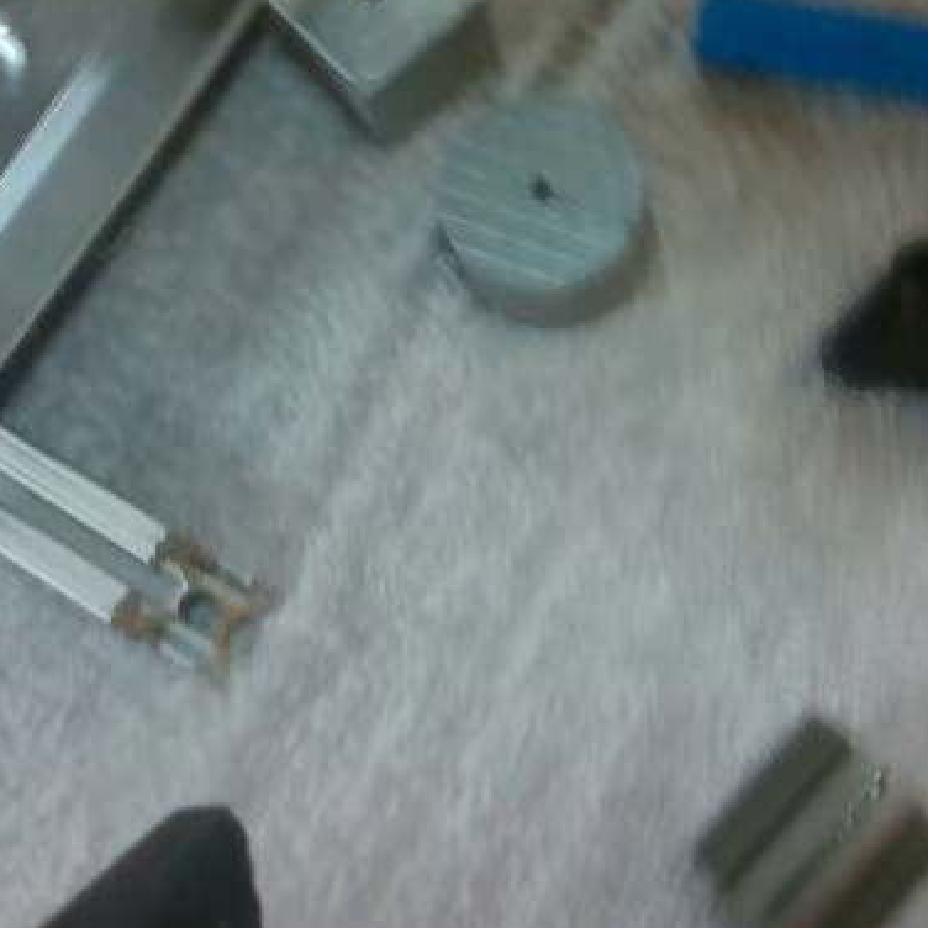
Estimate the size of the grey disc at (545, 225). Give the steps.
Physical span ≈ 5.3 cm
Edge pixels: (529, 100), (558, 323)
Apparent span = √((558 - 529)² + (323 - 100)²) = 225 px
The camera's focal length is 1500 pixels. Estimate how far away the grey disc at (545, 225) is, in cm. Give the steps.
Depth = focal length × physical span / apparent span = 1500 × 5.3 / 225 = 35.3 cm
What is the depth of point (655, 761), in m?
0.344
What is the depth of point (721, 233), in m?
0.374
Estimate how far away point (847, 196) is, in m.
0.373
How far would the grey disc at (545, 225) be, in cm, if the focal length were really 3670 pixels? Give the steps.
Depth = focal length × physical span / apparent span = 3670 × 5.3 / 225 = 86.4 cm
